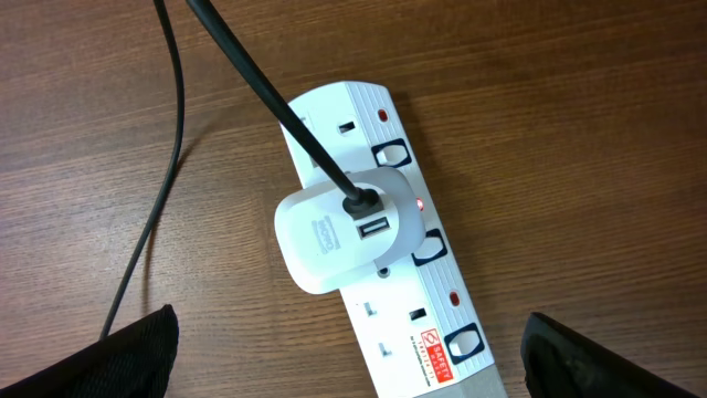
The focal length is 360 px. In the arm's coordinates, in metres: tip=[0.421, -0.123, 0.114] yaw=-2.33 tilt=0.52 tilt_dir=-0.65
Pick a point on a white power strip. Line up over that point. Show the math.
White power strip: pixel (415, 324)
Where the gripper would land: (362, 280)
Offset right in the image ≈ 0.028 m
Offset up in the image ≈ -0.023 m
Image right, in the arm's axes = (cos(yaw), sin(yaw)) = (cos(-2.33), sin(-2.33)) = (-0.688, -0.725)
Image up, in the arm's axes = (-sin(yaw), cos(yaw)) = (0.725, -0.688)
Move = offset right × image right + offset up × image up = 0.028 × (-0.688, -0.725) + (-0.023) × (0.725, -0.688) = (-0.036, -0.004) m
Target = tip + move = (0.421, -0.123) + (-0.036, -0.004) = (0.385, -0.127) m
Length of the move = √((-0.036)² + (-0.004)²) = 0.036 m
Already lined up (within 0.02 m)? 0.036 ≥ 0.02, so no
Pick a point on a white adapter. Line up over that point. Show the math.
White adapter: pixel (337, 248)
Where the gripper would land: (362, 280)
Offset right in the image ≈ -0.010 m
Offset up in the image ≈ 0.018 m
Image right, in the arm's axes = (cos(yaw), sin(yaw)) = (cos(-2.33), sin(-2.33)) = (-0.688, -0.725)
Image up, in the arm's axes = (-sin(yaw), cos(yaw)) = (0.725, -0.688)
Move = offset right × image right + offset up × image up = -0.010 × (-0.688, -0.725) + 0.018 × (0.725, -0.688) = (0.020, -0.005) m
Target = tip + move = (0.421, -0.123) + (0.020, -0.005) = (0.441, -0.128) m
Length of the move = √(0.020² + (-0.005)²) = 0.021 m
Already lined up (within 0.02 m)? 0.021 ≥ 0.02, so no
